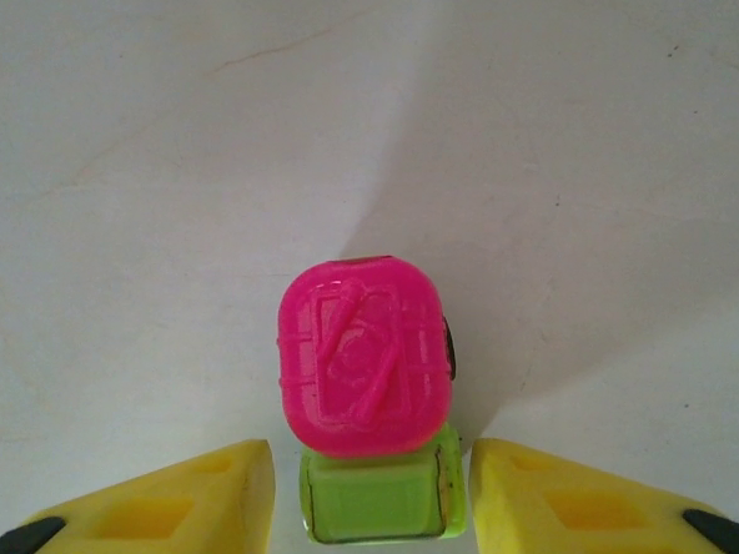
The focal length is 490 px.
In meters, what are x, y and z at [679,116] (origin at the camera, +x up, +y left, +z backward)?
(0.035, -0.068, -0.108)

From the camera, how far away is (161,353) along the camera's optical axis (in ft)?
0.336

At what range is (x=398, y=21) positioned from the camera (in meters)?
0.109

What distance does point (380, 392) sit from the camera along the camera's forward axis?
6.8 cm

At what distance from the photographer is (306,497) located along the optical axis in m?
0.074

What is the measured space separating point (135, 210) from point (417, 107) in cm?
6.5

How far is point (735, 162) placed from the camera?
107mm

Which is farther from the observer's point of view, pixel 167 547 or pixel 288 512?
pixel 288 512

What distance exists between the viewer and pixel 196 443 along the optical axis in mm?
101

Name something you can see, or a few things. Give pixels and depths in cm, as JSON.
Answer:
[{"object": "pink-topped toy car", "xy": [362, 376], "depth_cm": 6.9}]

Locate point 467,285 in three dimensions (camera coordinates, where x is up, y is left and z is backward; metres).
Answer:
(-0.002, -0.021, -0.104)

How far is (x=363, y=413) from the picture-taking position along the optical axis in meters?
0.068

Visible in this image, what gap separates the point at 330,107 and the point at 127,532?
0.086 metres

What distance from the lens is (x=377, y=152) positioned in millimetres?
106

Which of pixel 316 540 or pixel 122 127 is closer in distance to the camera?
pixel 316 540

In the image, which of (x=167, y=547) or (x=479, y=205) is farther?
(x=479, y=205)

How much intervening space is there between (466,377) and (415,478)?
0.113 ft

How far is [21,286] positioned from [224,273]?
4.4 centimetres
